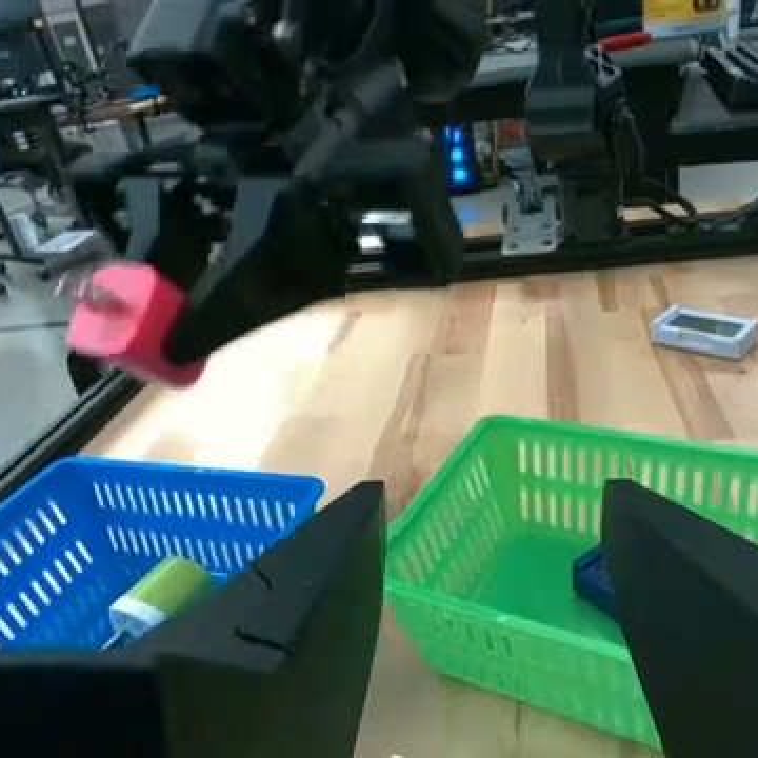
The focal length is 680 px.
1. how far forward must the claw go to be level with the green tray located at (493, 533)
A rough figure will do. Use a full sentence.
Ignoring sideways offset, the green tray located at (493, 533) is ahead of the fingertips along the gripper's axis by 0.17 m.
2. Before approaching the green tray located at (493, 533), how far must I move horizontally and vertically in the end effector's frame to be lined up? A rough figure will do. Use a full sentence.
The sideways and vertical offset from the gripper's axis to the green tray located at (493, 533) is 0.02 m to the right and 0.11 m down.
